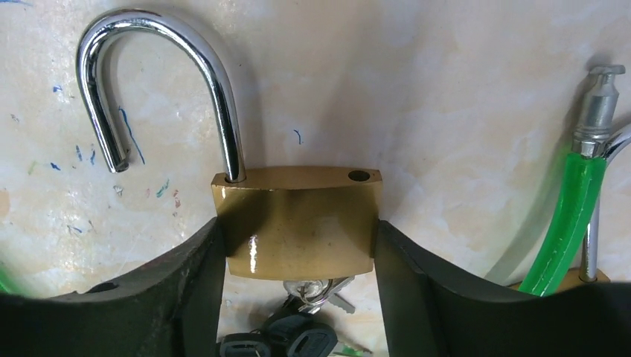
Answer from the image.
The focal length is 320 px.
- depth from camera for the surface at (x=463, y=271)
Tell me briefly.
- Roughly 86 millimeters from the viewpoint.
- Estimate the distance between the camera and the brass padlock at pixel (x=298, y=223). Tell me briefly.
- Looks like 128 millimeters.
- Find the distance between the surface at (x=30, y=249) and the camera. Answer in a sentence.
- Its depth is about 158 millimeters.
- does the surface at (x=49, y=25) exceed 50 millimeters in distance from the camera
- yes
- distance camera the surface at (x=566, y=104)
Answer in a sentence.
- I'd say 126 millimeters.
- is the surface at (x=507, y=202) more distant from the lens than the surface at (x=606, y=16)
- yes
